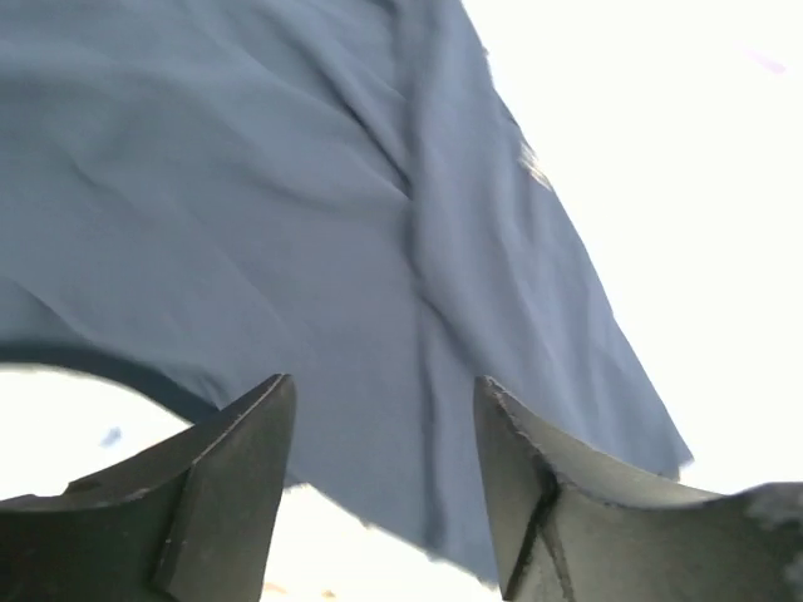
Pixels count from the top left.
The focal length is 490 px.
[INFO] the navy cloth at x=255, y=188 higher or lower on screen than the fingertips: higher
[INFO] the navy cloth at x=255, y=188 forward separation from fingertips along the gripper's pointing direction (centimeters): 16.2
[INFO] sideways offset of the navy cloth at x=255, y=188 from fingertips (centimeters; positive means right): -8.1
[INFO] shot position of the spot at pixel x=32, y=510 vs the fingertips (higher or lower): lower
